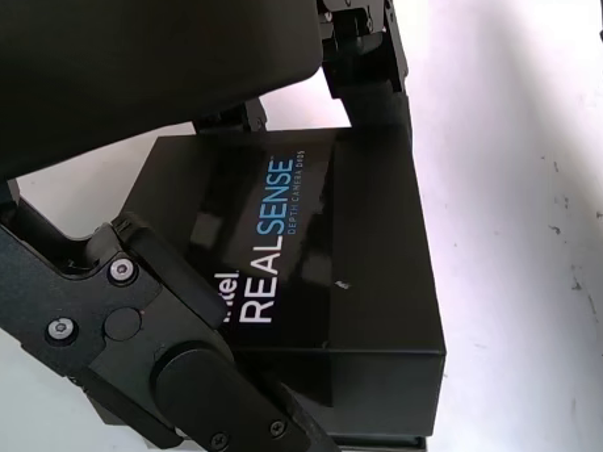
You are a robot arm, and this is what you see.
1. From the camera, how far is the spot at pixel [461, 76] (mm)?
about 291mm
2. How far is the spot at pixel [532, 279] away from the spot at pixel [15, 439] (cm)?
about 23cm
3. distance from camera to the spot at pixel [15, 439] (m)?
about 0.18m
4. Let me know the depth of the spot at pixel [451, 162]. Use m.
about 0.27m
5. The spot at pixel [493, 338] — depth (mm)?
about 232mm
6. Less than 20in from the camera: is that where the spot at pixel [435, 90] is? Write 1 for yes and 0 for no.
1
